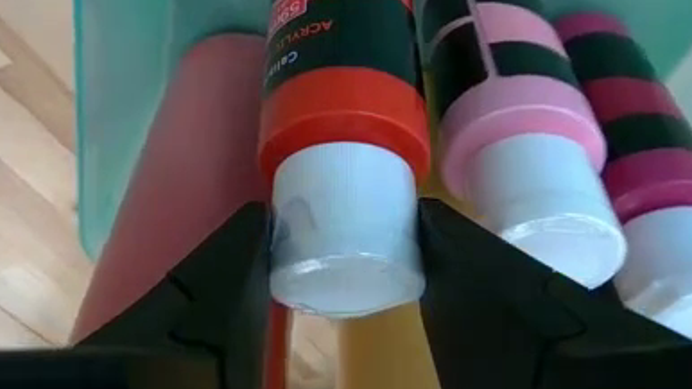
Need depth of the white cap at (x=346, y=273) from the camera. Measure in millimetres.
90 millimetres

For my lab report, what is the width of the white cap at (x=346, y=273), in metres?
0.023 metres

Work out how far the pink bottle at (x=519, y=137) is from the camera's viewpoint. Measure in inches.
4.7 inches

